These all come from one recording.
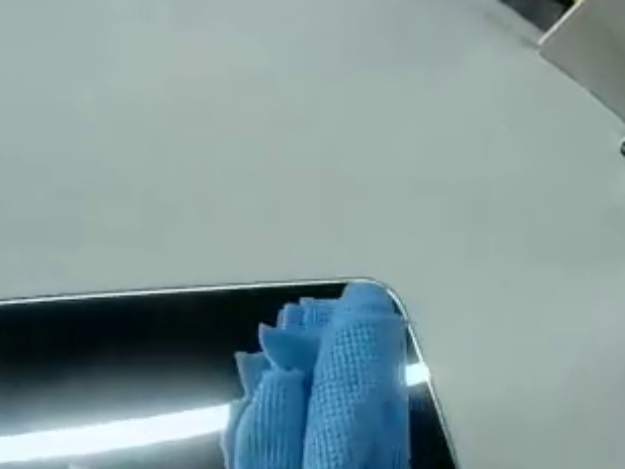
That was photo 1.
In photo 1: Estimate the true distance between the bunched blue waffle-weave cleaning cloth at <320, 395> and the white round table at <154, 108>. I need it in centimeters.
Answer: I get 15.5 cm.
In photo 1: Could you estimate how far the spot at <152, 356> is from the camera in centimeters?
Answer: Somewhere near 12.6 cm.
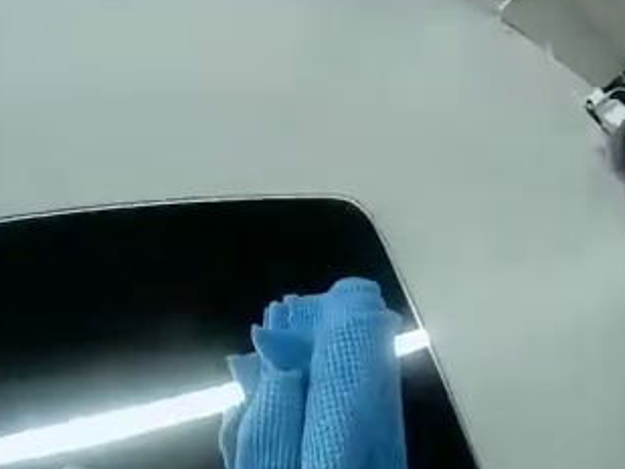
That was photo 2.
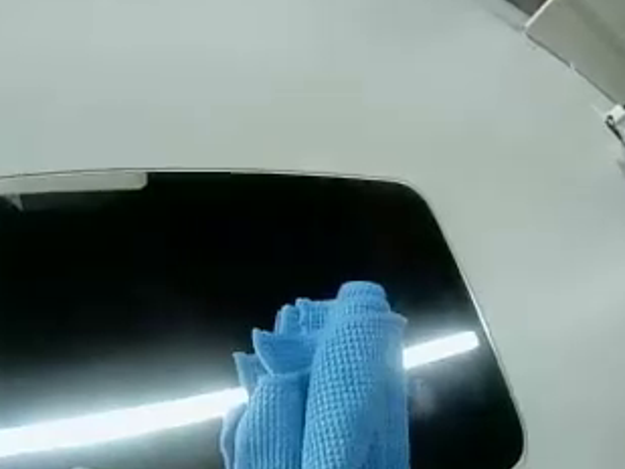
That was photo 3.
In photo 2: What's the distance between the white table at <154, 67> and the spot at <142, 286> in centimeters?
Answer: Looks like 13.7 cm.
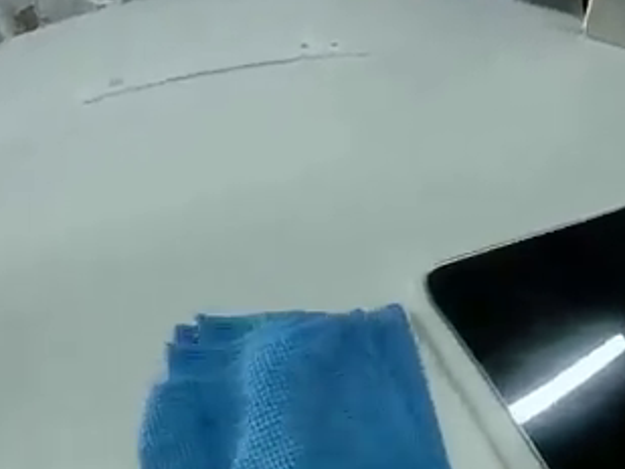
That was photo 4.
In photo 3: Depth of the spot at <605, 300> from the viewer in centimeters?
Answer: Approximately 31.1 cm.
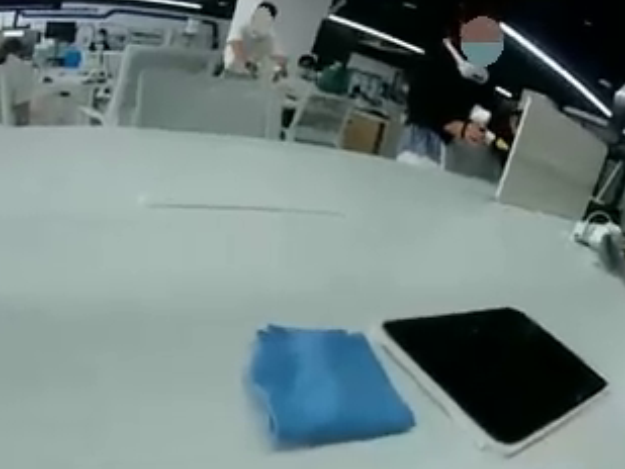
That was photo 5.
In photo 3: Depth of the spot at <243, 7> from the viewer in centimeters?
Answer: Looks like 30.3 cm.
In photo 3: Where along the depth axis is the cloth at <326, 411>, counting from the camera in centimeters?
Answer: Maybe 11.6 cm.
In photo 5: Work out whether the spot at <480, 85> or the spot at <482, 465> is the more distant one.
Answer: The spot at <480, 85> is deeper.
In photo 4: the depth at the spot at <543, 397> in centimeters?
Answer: Close to 14.1 cm.
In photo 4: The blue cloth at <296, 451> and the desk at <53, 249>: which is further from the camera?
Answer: Probably the desk.
